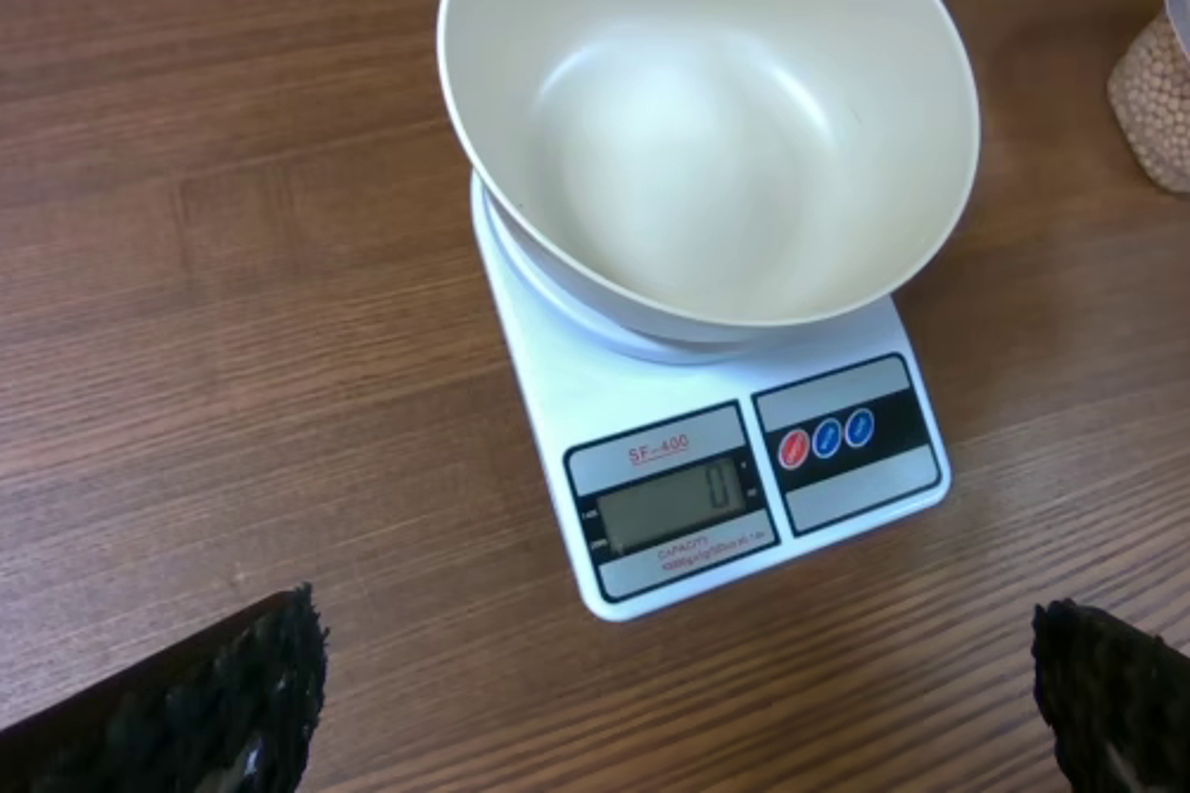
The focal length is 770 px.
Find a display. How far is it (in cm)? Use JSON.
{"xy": [682, 499], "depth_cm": 27.4}
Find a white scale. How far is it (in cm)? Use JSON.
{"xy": [739, 459], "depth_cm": 28.2}
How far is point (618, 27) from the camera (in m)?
0.28
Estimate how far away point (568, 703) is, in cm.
26.4
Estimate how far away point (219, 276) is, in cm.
27.8
